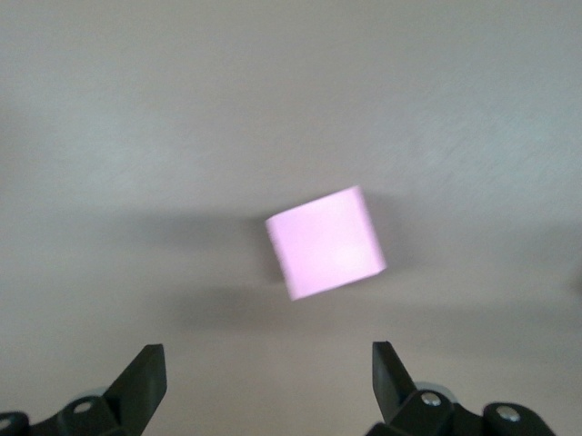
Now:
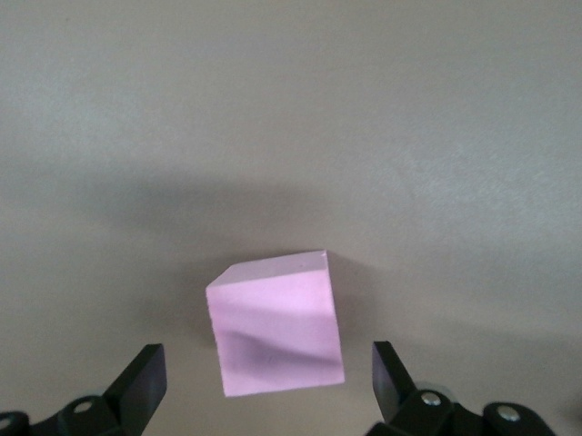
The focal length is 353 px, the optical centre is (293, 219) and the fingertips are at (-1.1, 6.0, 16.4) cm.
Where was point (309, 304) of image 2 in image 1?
[352, 229]
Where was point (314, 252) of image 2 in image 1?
[349, 188]
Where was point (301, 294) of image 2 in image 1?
[344, 222]
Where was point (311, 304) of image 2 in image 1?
[354, 228]
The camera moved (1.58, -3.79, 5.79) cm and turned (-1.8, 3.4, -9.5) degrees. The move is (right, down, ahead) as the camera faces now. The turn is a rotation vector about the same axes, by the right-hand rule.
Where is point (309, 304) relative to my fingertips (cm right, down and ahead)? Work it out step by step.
Same point in image 1: (352, 229)
Lens distortion: small
Without the rotation = (352, 229) rotated by (1.8, -3.4, 9.5) degrees = (329, 226)
Disparity in y = 226 - 304 = -78 px
Pixels from centre = 226 - 219 = 7 px
Depth = (focal length · move down - pixels from centre · move ahead) / disparity = (353 · (-3.79) - 7 · 5.79) / (-78) = (-1337.87 - 40.53) / (-78) = -1378.4 / (-78) = 17.7 cm
Right of the camera = (x - centre x) · depth / focal length = (309 - 293) · 17.7 / 353 = 0.8 cm
Down from the camera = (y - centre y) · depth / focal length = (304 - 219) · 17.7 / 353 = 4.3 cm
From the fingertips = (right, down, depth) - fingertips = (0.8, 4.3, 17.7) - (-1.1, 6.0, 16.4) = (1.9, -1.7, 1.3) cm
Would the fingertips close on that exact spot? maybe
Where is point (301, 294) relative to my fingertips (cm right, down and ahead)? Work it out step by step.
Same point in image 1: (344, 222)
Lens distortion: small
Without the rotation = (344, 222) rotated by (1.8, -3.4, 9.5) degrees = (323, 218)
Disparity in y = 218 - 294 = -76 px
Pixels from centre = 218 - 219 = -1 px
Depth = (focal length · move down - pixels from centre · move ahead) / disparity = (353 · (-3.79) - (-1) · 5.79) / (-76) = (-1337.87 - (-5.79)) / (-76) = -1332.08 / (-76) = 17.5 cm
Right of the camera = (x - centre x) · depth / focal length = (301 - 293) · 17.5 / 353 = 0.4 cm
Down from the camera = (y - centre y) · depth / focal length = (294 - 219) · 17.5 / 353 = 3.7 cm
From the fingertips = (right, down, depth) - fingertips = (0.4, 3.7, 17.5) - (-1.1, 6.0, 16.4) = (1.5, -2.3, 1.1) cm
Would the fingertips close on that exact spot? no
